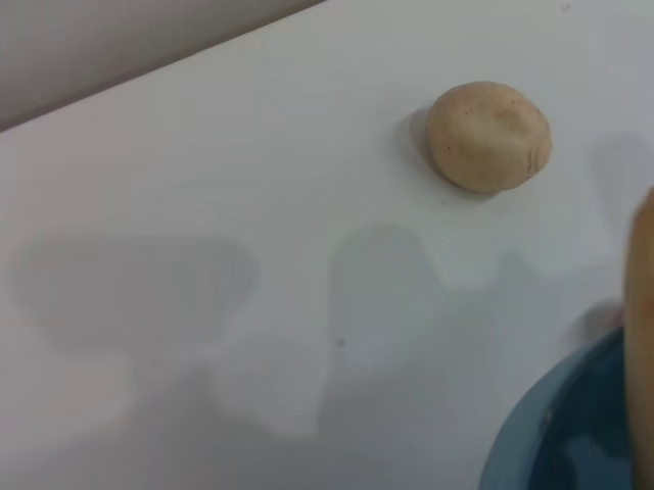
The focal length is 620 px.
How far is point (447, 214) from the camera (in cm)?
33.0
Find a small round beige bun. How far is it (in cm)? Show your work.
Pixel: (488, 135)
Edges: (431, 150), (547, 121)
Size in pixels = √((547 - 431)² + (150 - 121)²) = 120 px
Physical size ≈ 5.9 cm
Depth = focal length · physical size / size in pixels = 620 · 5.9 / 120 = 30.5 cm
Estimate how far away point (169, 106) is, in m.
0.327
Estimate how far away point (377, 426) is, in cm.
27.5
